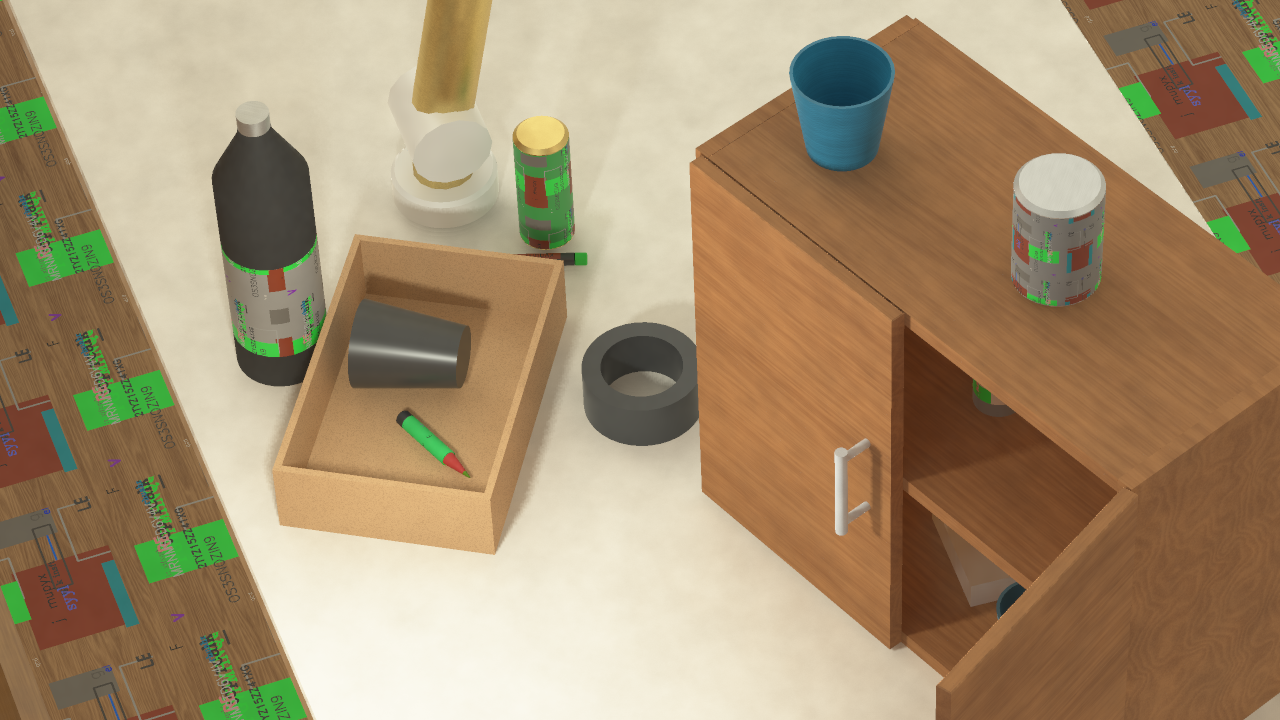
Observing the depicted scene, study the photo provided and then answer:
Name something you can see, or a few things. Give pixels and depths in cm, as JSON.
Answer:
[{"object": "bottle", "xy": [269, 250], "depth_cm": 428.0}, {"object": "cup", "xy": [842, 99], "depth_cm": 400.5}]

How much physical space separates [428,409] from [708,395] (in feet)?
1.05

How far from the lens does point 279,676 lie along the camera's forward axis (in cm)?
533.2

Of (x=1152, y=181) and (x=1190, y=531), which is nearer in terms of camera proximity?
(x=1190, y=531)

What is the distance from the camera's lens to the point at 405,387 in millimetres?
4368

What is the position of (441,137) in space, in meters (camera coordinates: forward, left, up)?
(4.462, 0.187, 0.209)

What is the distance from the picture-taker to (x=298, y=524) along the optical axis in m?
4.29

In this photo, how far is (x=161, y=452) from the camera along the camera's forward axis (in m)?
5.57

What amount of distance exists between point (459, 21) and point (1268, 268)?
5.344 ft

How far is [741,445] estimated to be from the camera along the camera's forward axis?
4.19m

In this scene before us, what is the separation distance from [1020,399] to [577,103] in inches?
38.40

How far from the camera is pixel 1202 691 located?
401.7 centimetres

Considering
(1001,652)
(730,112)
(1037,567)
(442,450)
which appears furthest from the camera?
(730,112)

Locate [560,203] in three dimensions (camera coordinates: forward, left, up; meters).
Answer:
(4.476, 0.075, 0.148)

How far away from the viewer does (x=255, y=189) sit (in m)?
4.24

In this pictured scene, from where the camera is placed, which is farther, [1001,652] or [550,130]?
[550,130]

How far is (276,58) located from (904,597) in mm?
942

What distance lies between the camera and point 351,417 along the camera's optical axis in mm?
4378
